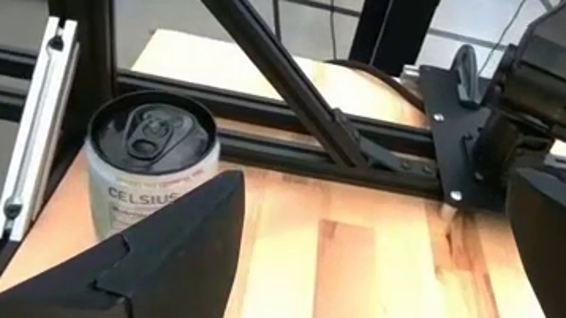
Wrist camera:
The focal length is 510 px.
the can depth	22 cm
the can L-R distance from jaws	left by 9 cm
